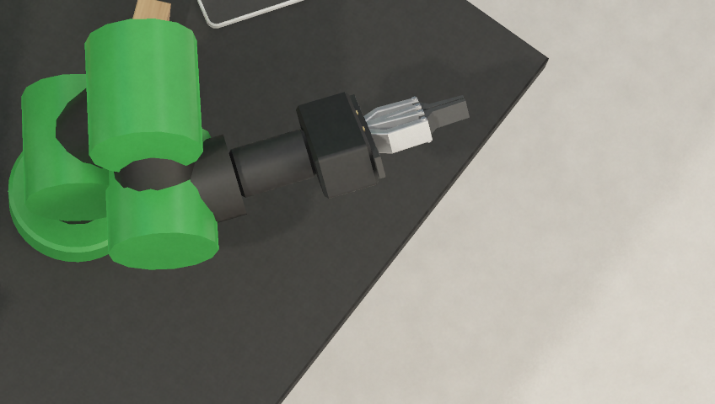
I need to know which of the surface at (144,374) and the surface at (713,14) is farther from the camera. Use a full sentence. Looking at the surface at (144,374) and the surface at (713,14), the one further back is the surface at (713,14).
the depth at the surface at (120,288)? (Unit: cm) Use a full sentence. From the viewpoint of this photo, the surface at (120,288) is 230 centimeters away.
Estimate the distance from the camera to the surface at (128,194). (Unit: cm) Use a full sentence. The range from the camera to the surface at (128,194) is 212 centimeters.
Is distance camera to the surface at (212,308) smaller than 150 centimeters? no
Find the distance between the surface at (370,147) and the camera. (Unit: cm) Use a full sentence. Relative to the camera, the surface at (370,147) sits at a depth of 212 centimeters.
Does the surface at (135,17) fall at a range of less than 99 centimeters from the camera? no
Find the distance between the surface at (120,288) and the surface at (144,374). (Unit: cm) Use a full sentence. Measured in 3D, the distance from the surface at (120,288) to the surface at (144,374) is 9 centimeters.
